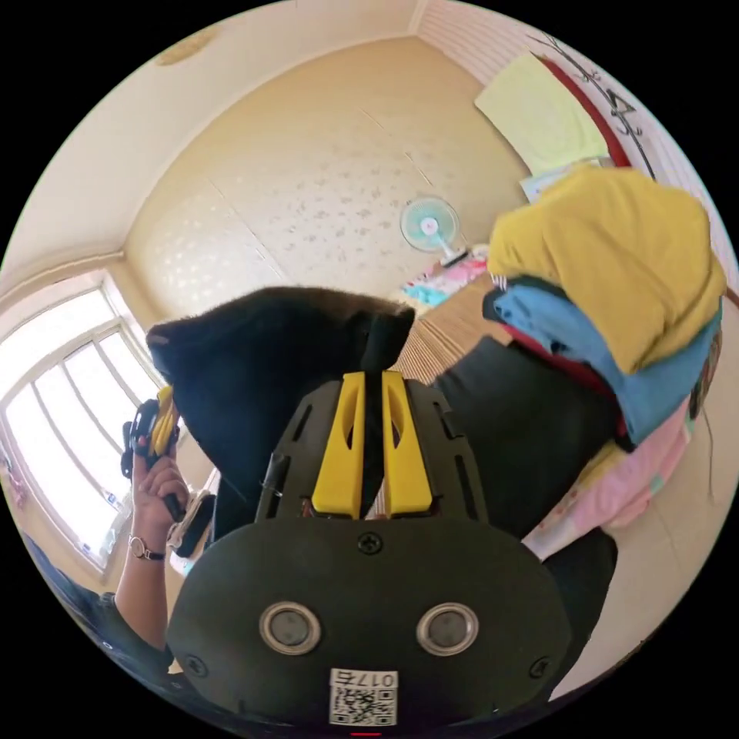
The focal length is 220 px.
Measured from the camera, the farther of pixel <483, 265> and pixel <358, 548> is pixel <483, 265>.
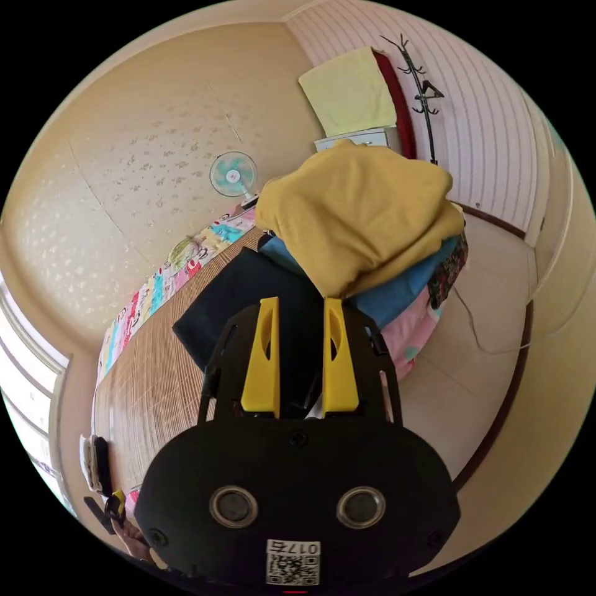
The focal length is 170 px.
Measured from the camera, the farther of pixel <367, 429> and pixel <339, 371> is pixel <339, 371>.
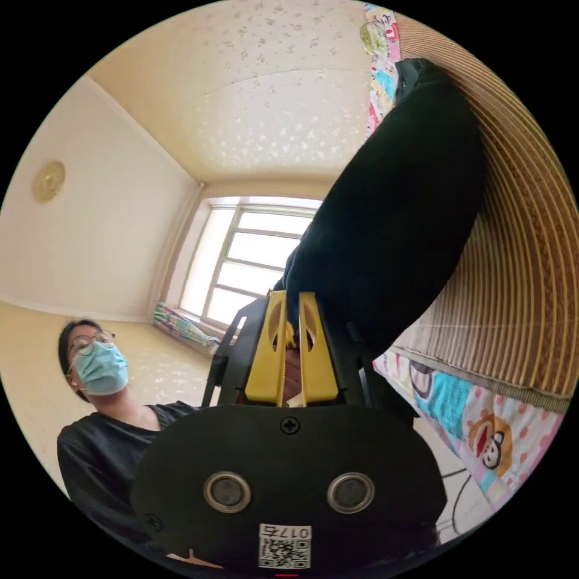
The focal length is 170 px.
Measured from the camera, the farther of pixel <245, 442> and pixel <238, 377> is pixel <238, 377>.
